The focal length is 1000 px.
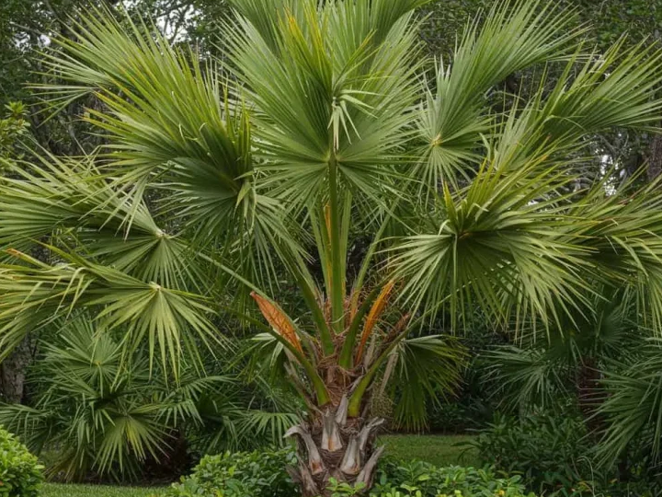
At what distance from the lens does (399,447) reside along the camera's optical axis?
15.0 metres

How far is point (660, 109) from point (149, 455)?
23.0ft

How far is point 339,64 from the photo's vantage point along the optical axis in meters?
6.47

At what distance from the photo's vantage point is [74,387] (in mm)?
10499

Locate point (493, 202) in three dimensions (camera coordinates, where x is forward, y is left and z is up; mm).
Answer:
(5384, -872, 244)

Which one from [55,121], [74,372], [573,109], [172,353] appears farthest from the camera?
[55,121]

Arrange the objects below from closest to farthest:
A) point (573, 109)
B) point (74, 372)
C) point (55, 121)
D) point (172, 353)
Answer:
point (172, 353) → point (573, 109) → point (74, 372) → point (55, 121)

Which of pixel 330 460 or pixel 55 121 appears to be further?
pixel 55 121

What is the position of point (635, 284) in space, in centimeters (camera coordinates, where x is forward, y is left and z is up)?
(636, -193, -23)

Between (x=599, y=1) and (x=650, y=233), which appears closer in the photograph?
(x=650, y=233)

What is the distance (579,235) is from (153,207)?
387 inches

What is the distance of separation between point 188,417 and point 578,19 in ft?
21.7

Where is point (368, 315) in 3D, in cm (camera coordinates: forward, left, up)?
(651, -24, -43)

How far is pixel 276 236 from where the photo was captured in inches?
269

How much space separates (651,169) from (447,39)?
2972mm

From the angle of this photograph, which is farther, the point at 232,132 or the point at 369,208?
the point at 369,208

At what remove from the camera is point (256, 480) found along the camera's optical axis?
278 inches

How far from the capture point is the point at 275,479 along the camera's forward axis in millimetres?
7078

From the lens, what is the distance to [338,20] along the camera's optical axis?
6542mm

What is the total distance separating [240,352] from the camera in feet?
25.0

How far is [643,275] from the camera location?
243 inches

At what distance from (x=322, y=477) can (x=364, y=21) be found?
297 centimetres

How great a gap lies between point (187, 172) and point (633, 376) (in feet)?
15.5
